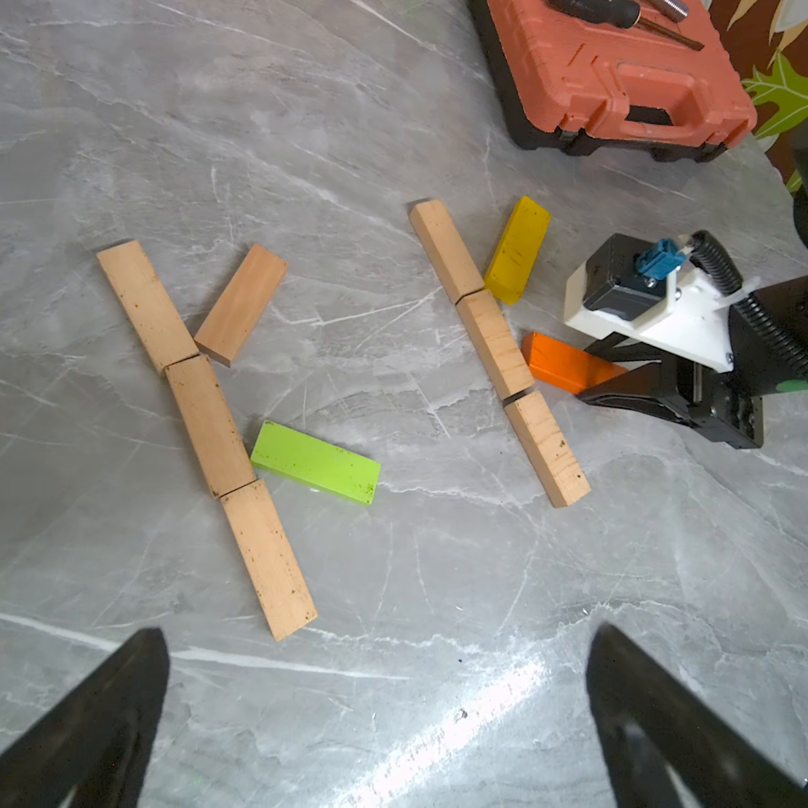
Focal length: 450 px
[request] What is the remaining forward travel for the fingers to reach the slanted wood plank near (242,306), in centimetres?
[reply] 21.2cm.
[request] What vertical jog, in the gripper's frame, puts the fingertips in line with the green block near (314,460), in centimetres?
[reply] Down: 6.3cm.
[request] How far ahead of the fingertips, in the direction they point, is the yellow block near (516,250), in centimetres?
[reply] 31.1cm.
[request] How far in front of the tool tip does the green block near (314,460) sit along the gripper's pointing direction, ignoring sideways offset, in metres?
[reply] 0.160m.
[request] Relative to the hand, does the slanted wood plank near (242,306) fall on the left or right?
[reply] Left.
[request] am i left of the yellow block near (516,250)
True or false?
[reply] True.
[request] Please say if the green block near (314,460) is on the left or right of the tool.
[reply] Left.
